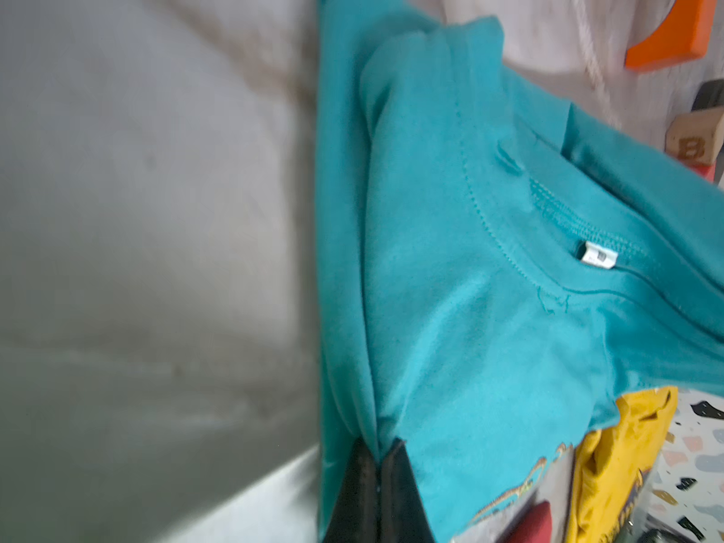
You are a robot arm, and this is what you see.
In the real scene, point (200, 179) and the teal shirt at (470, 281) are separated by 7 cm, point to point.
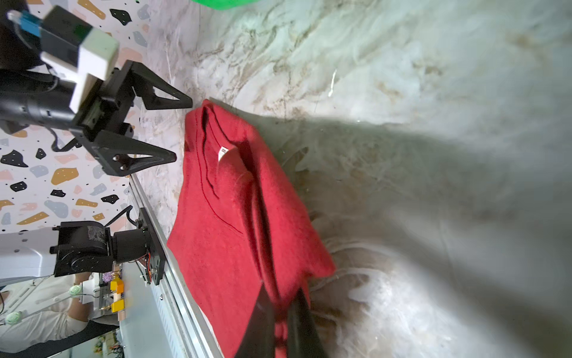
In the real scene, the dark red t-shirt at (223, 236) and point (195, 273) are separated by 8 cm, point to point.
